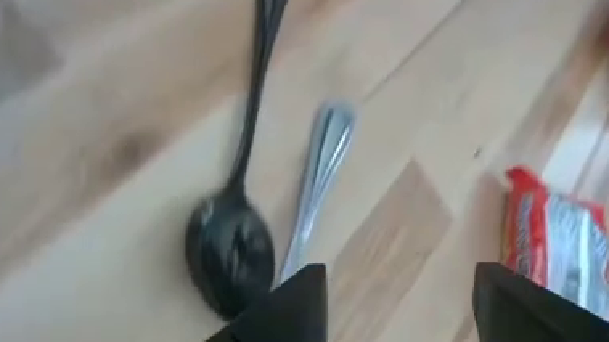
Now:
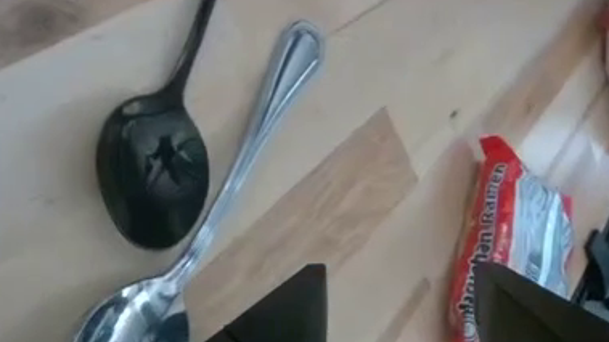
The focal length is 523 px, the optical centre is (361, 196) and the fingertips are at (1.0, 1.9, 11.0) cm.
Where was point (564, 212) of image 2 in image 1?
[596, 225]
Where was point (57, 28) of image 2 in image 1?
[142, 154]
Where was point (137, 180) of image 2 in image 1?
[223, 274]
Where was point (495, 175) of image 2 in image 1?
[524, 204]
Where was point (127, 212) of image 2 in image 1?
[215, 295]
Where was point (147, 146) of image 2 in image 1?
[225, 242]
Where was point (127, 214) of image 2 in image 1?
[215, 296]
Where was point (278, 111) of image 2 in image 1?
[323, 183]
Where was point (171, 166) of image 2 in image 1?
[246, 256]
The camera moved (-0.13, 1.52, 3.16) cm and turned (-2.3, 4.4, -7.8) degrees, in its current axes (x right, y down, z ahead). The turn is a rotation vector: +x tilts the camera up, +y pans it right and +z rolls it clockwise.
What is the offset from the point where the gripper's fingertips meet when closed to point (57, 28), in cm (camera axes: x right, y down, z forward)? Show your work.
Match in image 1: (142, 154)
Lens distortion: small
Without the rotation = (142, 154) rotated by (2.3, -4.4, 7.8) degrees = (102, 98)
Shift in y = 98 - 28 = 70 px
Pixels from centre = 98 - 196 = -98 px
Depth = (focal length * move down - pixels from centre * move ahead) / shift = (523 * 1.52 - (-98) * 3.16) / 70 = (794.96 - (-309.68)) / 70 = 1104.64 / 70 = 15.8 cm
Right of the camera: about -9.4 cm
Down from the camera: about -5.1 cm
From the fingertips = (right, down, depth) - fingertips = (-9.4, -5.1, 15.8) - (1.0, 1.9, 11.0) = (-10.4, -7.0, 4.8) cm
Between the fingers? no
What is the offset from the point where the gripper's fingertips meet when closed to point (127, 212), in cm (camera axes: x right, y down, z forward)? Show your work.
Match in image 1: (215, 295)
Lens distortion: small
Without the rotation = (215, 295) rotated by (2.3, -4.4, 7.8) degrees = (161, 252)
Shift in y = 252 - 212 = 40 px
Pixels from centre = 252 - 196 = 56 px
Depth = (focal length * move down - pixels from centre * move ahead) / shift = (523 * 1.52 - 56 * 3.16) / 40 = (794.96 - 176.96) / 40 = 618 / 40 = 15.4 cm
Right of the camera = (x - centre x) * depth / focal length = (127 - 361) * 15.4 / 523 = -6.9 cm
Down from the camera = (y - centre y) * depth / focal length = (212 - 196) * 15.4 / 523 = 0.5 cm
From the fingertips = (right, down, depth) - fingertips = (-6.9, 0.5, 15.4) - (1.0, 1.9, 11.0) = (-7.9, -1.4, 4.4) cm
Between the fingers? no
